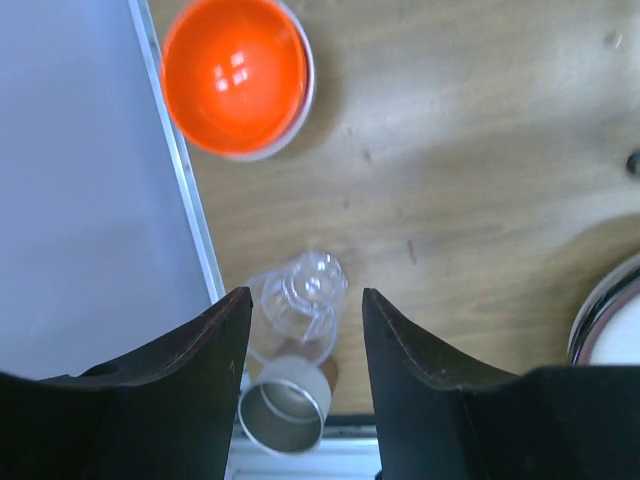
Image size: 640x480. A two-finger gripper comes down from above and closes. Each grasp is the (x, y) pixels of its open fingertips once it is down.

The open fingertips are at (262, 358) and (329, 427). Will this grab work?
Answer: Yes

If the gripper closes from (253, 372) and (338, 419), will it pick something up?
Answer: Yes

